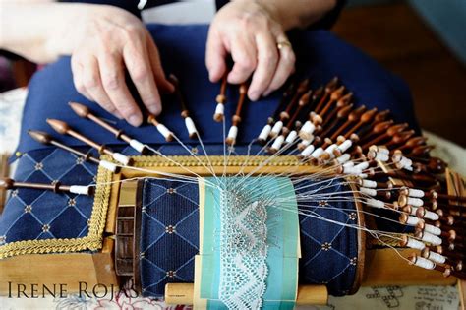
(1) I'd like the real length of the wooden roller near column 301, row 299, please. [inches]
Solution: 6.5 in
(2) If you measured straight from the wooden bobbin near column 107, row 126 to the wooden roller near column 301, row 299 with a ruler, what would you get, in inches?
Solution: 11.8 in
